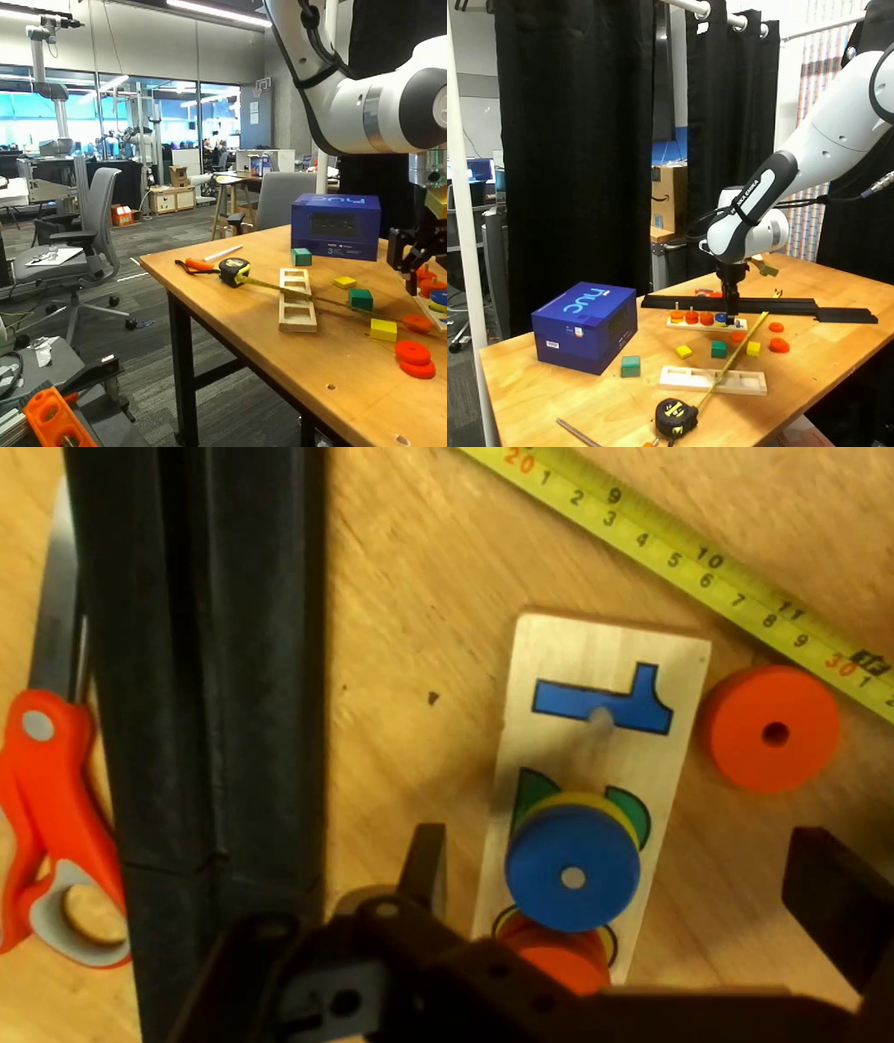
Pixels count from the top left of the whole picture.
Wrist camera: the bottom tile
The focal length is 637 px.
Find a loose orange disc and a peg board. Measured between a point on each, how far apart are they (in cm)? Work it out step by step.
Loose orange disc: pixel (742, 734), depth: about 17.9 cm
Peg board: pixel (605, 643), depth: about 17.3 cm
Difference across the image: about 4.6 cm
Depth difference = 17.9 - 17.3 = 0.6 cm
Straight-line distance = sqrt(difference across the image^2 + depth difference^2) = sqrt(4.6^2 + 0.6^2) = 4.6 cm
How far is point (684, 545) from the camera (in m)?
0.162
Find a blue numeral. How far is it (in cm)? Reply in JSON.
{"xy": [570, 700], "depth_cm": 17.9}
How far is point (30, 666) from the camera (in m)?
0.197
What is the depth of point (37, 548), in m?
0.192
